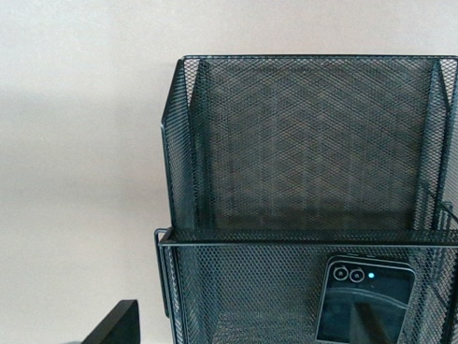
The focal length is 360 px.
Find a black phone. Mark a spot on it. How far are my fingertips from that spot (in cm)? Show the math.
Where the fingertips would meet: at (248, 311), depth ~ 16.4 cm
Black phone: at (380, 283), depth ~ 29.6 cm
Ahead = object depth - fingertip depth = 29.6 - 16.4 = 13.2 cm
Right of the fingertips ~ 10.0 cm
Down from the fingertips ~ 2.5 cm
Straight-line distance = sqrt(ahead**2 + right**2 + down**2) = sqrt(13.2**2 + 10.0**2 + 2.5**2) = 16.7 cm
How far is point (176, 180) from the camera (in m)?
0.303
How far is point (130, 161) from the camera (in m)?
0.418
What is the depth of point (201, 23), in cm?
36.9
